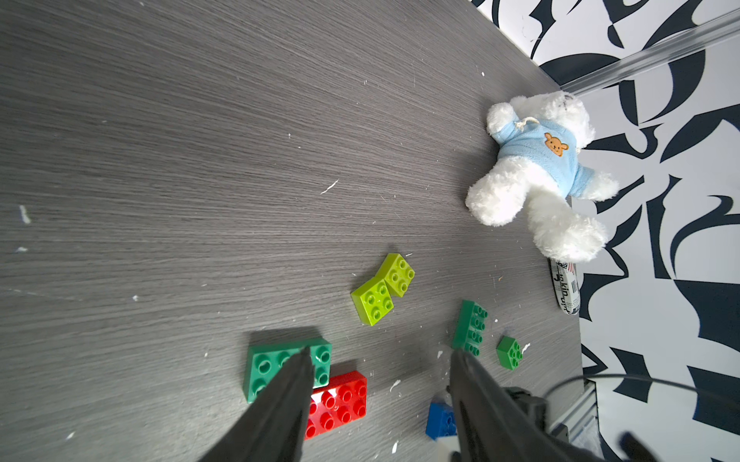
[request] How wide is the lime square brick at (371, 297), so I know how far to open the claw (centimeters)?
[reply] Around 3.5 centimeters across.
